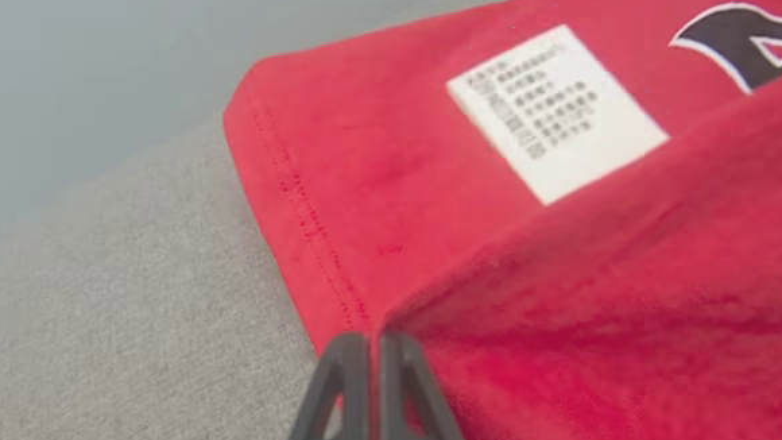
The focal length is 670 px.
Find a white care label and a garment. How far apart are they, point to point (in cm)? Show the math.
White care label: pixel (556, 116), depth ≈ 19.7 cm
Garment: pixel (771, 231), depth ≈ 11.5 cm
Gap across the image ≈ 4.1 cm
Depth gap = 19.7 - 11.5 = 8.2 cm
Distance = √(gap across the image² + depth gap²) = √(4.1² + 8.2²) = 9.2 cm
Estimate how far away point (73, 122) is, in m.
0.602
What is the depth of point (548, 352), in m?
0.117
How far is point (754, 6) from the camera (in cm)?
20.1
